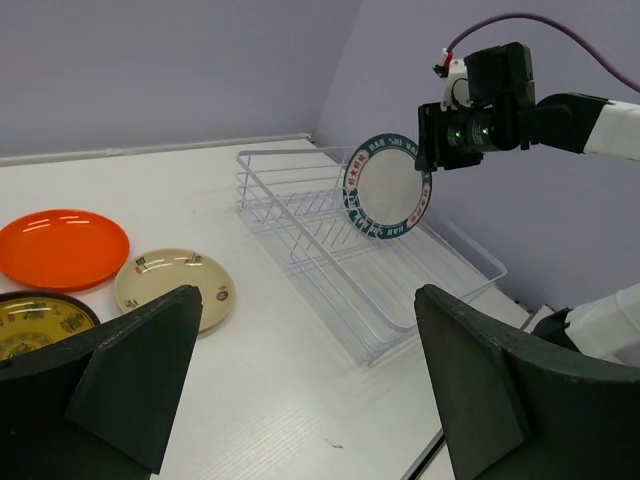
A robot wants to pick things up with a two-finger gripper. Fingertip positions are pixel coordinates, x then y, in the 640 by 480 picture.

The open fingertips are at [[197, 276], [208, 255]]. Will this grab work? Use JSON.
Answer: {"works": true}

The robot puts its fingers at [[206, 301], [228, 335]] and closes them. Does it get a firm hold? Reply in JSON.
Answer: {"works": true}

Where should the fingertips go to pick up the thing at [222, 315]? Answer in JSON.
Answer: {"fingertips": [[212, 290], [241, 294]]}

